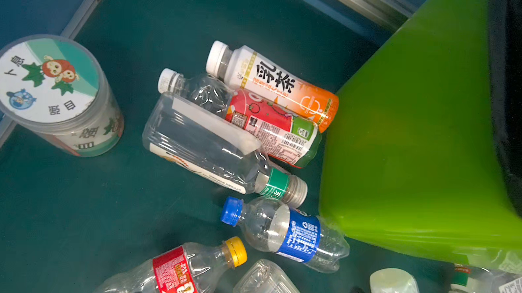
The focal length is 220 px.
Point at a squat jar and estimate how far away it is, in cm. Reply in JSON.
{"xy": [54, 93], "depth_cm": 18.8}
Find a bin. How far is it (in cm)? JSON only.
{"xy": [411, 147], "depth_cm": 20.0}
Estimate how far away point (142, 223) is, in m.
0.26
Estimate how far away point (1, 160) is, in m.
0.24
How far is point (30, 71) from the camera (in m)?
0.18
